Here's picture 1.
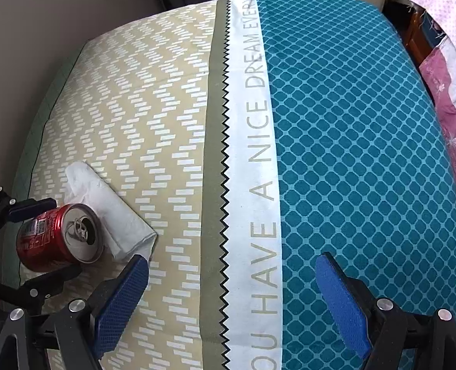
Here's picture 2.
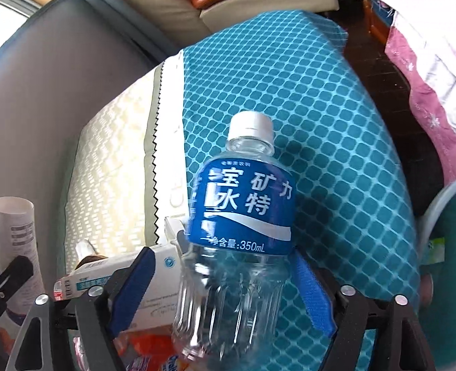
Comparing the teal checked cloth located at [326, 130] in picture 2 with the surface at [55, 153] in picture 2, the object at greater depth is the surface at [55, 153] in picture 2.
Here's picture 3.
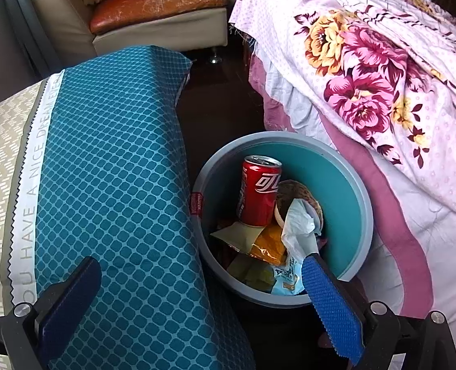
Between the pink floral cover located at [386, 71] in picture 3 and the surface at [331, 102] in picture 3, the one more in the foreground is the pink floral cover located at [386, 71] in picture 3.
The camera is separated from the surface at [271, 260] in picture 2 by four inches.
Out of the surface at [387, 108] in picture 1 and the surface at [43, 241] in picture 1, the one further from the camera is the surface at [387, 108] in picture 1.
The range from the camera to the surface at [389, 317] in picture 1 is two inches.
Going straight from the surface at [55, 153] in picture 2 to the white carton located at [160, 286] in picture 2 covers twenty-three inches.
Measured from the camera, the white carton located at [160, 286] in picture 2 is six inches away.
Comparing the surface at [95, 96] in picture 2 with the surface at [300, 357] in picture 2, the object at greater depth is the surface at [95, 96] in picture 2.
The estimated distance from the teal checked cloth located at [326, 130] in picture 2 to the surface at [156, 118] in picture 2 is eight inches.
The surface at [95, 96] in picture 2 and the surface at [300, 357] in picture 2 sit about thirty-five inches from each other.
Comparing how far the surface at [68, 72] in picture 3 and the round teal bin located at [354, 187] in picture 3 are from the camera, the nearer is the round teal bin located at [354, 187] in picture 3.
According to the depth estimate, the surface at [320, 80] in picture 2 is six inches from the camera.
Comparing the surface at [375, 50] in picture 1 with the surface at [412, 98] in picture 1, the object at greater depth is the surface at [375, 50] in picture 1.
